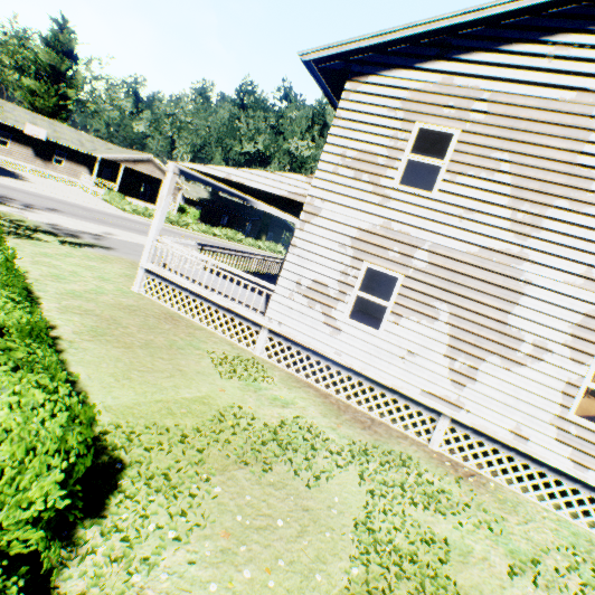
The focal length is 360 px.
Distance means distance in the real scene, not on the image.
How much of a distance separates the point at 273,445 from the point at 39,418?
4.29 meters

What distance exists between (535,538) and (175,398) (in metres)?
6.78

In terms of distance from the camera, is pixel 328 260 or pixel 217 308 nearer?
pixel 328 260

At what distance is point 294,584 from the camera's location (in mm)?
4026

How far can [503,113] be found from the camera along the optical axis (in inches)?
298

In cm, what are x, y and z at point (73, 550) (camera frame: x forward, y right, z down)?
(356, -214, 241)

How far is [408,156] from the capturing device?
27.5 ft

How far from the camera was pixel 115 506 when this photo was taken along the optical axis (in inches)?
165

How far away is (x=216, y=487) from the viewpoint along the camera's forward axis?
496 cm

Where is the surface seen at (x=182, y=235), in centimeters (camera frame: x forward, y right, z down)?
(3340, -1072, -589)

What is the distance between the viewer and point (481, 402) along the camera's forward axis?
25.9 feet

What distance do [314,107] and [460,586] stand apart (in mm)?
53203

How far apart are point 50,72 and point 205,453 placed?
2363 inches

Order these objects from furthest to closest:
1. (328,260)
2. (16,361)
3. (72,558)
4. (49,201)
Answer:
(49,201) → (328,260) → (72,558) → (16,361)

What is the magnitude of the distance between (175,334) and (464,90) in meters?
9.22

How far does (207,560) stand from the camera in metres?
3.94

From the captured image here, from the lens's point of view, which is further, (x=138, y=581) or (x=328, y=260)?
(x=328, y=260)

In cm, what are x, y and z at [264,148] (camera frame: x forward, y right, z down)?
(4174, -389, -1779)

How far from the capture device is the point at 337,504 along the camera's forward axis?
545cm

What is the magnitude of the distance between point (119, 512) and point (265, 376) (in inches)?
201

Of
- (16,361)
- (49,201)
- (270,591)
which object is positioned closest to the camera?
(16,361)

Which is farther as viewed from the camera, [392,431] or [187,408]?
[392,431]

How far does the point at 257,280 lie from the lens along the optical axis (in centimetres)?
1019
